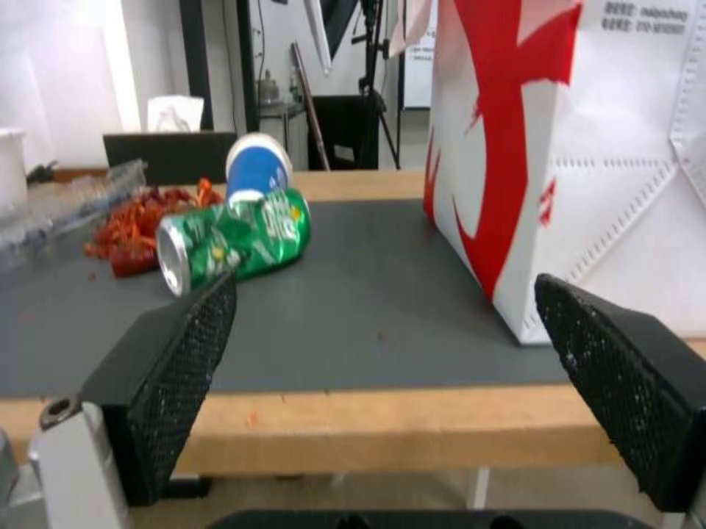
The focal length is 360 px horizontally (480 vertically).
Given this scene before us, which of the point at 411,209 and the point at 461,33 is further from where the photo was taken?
the point at 411,209

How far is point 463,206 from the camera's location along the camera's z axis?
319 mm

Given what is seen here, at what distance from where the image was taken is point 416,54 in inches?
91.36

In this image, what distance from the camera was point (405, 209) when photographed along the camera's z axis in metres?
0.54

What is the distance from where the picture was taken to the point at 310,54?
8.622 ft

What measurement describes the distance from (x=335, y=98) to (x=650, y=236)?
258.8cm

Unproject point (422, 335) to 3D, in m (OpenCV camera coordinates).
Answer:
(0.049, 0.037, 0.260)

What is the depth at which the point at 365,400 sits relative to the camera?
0.21 m

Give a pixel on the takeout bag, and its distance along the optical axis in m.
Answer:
[573, 147], 0.208 m

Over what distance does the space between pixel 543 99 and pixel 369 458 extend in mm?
186

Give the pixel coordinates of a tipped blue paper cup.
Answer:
(256, 170)

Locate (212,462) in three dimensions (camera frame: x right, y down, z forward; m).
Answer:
(-0.077, 0.080, 0.193)

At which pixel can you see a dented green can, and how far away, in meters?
[235, 239], 0.333 meters

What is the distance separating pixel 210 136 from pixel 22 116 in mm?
459

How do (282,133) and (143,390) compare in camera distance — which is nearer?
(143,390)

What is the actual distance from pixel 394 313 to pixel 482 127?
129 millimetres

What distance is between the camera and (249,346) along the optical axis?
25.9 cm

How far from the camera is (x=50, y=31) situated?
2.388 feet

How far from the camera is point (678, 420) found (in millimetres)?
69

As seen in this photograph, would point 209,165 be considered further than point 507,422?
Yes
